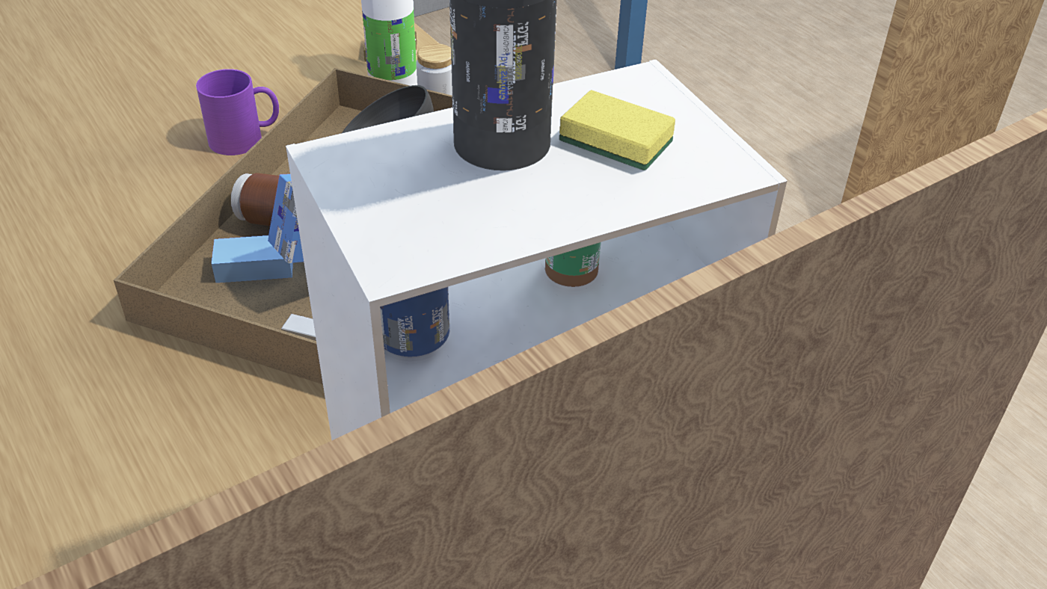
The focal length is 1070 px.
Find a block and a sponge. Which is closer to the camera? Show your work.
Block: pixel (247, 260), depth ≈ 151.9 cm
Sponge: pixel (617, 129), depth ≈ 94.5 cm
Compare the depths: 94.5 < 151.9
Answer: sponge
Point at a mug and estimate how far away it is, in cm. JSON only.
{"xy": [232, 112], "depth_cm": 172.3}
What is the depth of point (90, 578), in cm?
53.5
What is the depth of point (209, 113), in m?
1.73
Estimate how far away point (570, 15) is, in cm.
366.3
